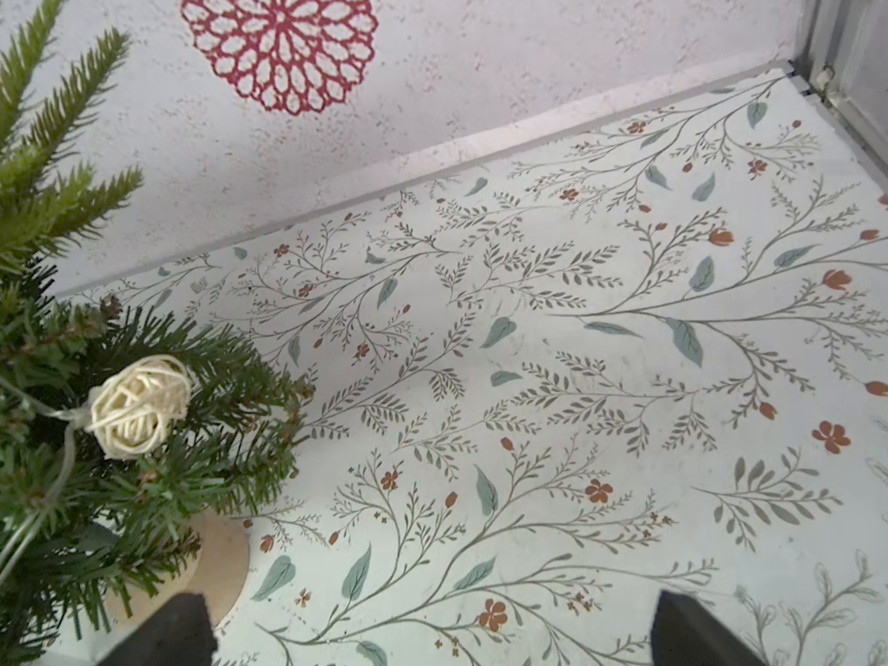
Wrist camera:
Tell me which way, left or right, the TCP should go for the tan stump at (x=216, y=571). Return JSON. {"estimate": "left"}
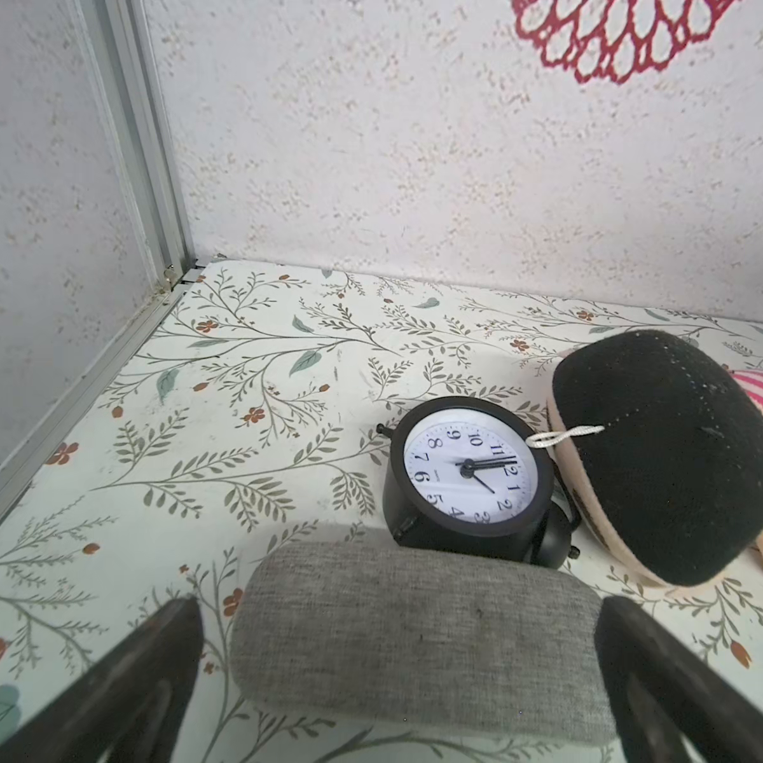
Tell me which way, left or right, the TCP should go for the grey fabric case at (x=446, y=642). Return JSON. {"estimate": "right"}
